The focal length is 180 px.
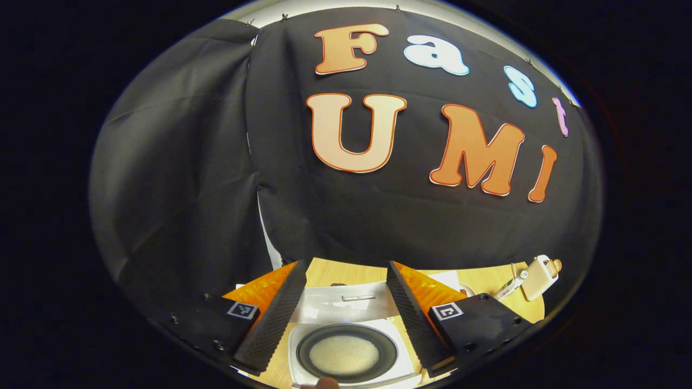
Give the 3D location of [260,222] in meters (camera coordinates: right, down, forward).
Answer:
(-0.444, 0.154, 0.820)

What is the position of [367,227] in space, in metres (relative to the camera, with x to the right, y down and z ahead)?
(0.088, 0.142, 0.688)

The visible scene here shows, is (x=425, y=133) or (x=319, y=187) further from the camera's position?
(x=319, y=187)

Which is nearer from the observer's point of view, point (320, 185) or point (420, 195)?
point (420, 195)

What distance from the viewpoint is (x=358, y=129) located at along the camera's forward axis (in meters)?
0.52

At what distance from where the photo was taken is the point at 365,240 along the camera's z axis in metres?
0.72

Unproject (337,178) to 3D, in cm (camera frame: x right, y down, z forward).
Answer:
(-3.0, -7.7, 63.0)

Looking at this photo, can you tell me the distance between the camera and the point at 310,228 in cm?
80.8

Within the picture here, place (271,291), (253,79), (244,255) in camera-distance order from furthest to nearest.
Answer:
(244,255), (253,79), (271,291)

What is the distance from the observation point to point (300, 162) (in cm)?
66.8

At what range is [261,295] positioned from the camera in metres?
0.09

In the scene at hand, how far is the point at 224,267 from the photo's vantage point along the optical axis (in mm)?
556

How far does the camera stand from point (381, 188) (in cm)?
59.6

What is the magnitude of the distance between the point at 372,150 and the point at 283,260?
0.93 metres

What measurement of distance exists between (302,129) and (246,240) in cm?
62.7

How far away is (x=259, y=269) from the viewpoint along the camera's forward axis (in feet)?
2.62

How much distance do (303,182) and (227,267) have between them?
1.841ft

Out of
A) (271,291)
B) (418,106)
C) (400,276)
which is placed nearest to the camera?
(271,291)

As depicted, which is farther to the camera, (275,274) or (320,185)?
(320,185)

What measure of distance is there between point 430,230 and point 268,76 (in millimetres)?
964

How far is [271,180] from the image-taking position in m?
0.72

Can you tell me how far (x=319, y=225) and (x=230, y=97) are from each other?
0.75 metres

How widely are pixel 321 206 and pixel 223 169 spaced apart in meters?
0.45
